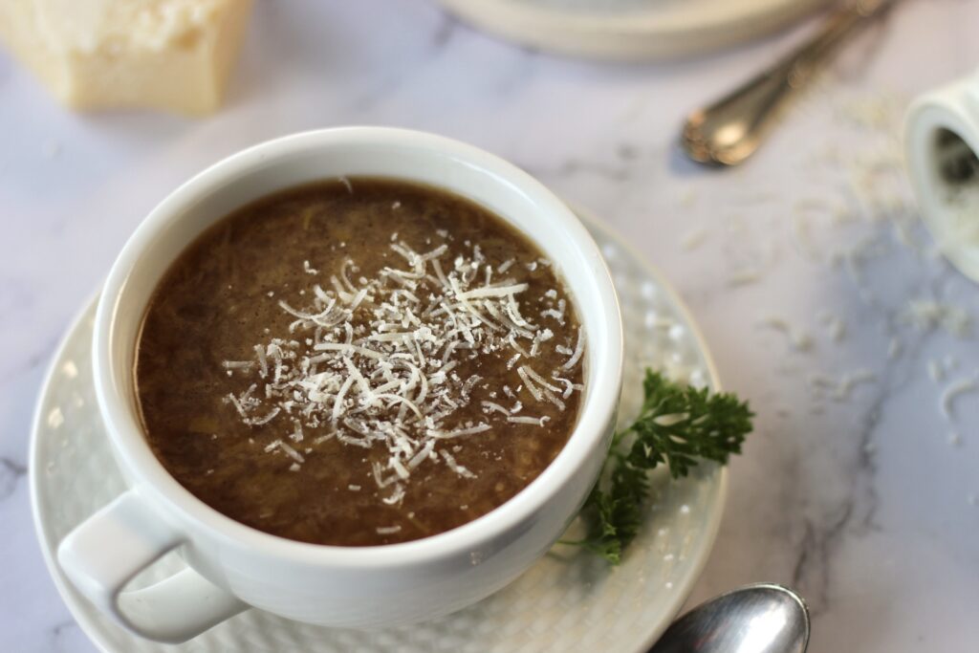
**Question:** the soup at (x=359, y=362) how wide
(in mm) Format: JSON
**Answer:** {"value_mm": 100}

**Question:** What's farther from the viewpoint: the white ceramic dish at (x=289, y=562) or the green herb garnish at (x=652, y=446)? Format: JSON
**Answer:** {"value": "green herb garnish"}

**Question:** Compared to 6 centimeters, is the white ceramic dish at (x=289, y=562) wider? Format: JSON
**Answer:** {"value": true}

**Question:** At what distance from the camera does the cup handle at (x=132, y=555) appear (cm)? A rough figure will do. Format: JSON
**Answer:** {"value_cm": 32}

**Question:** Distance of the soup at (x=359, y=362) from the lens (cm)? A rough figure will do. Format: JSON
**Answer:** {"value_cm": 36}

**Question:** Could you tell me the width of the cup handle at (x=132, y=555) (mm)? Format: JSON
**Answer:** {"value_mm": 22}

